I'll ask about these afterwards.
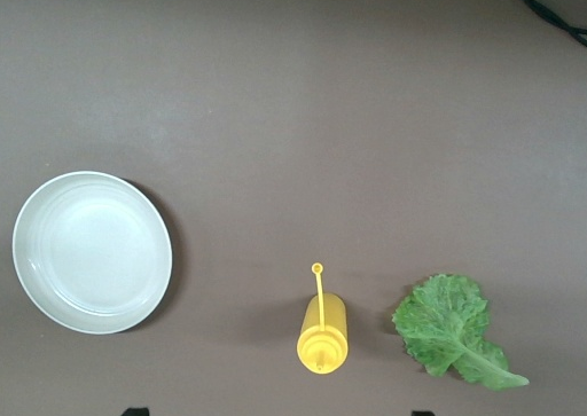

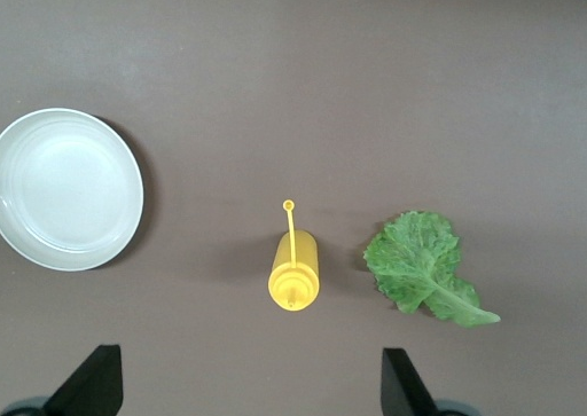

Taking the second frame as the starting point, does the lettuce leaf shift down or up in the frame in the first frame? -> down
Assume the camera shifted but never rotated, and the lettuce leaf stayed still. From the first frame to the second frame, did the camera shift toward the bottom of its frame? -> yes
